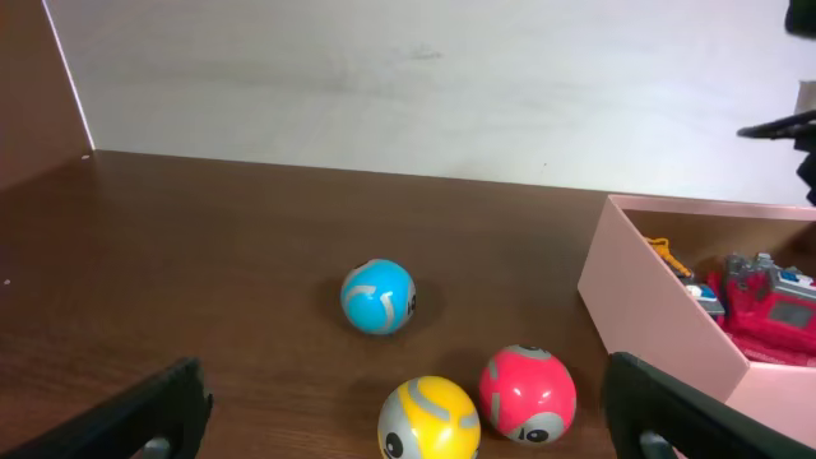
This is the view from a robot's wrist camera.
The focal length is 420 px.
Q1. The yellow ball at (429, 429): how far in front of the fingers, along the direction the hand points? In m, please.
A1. It's 0.079 m.

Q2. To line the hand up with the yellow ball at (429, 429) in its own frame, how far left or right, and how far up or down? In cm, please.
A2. Shift 1.1 cm to the right and 11.8 cm down.

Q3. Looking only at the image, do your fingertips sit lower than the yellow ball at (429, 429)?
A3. No.

